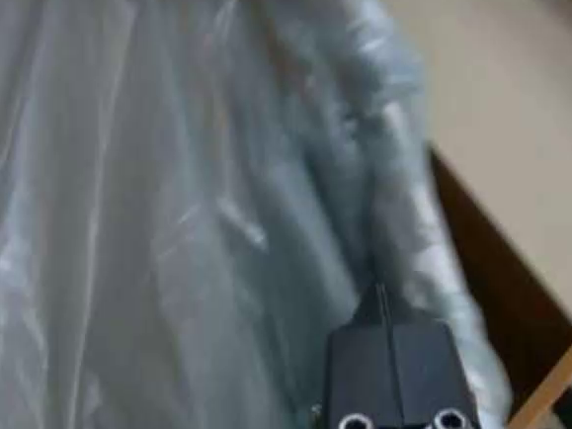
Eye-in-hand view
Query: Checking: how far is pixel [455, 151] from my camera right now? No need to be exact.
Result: around 47 centimetres
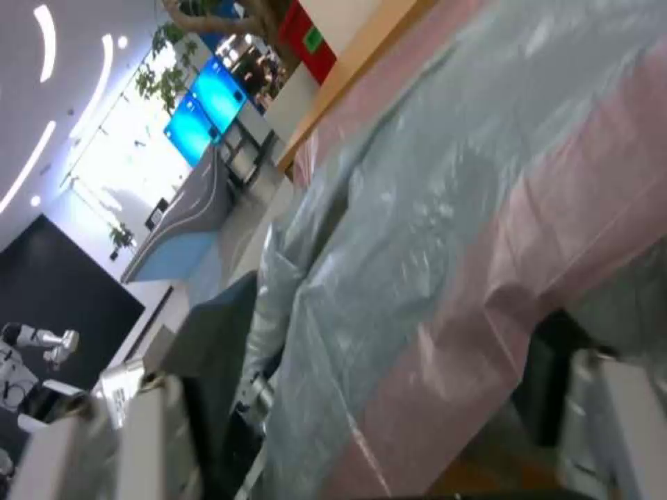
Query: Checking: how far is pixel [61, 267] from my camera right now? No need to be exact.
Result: around 542 centimetres
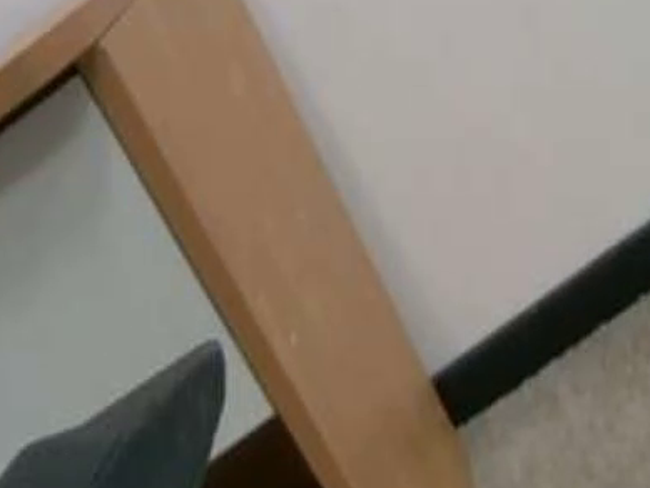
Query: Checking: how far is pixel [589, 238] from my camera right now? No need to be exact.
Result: around 81 centimetres
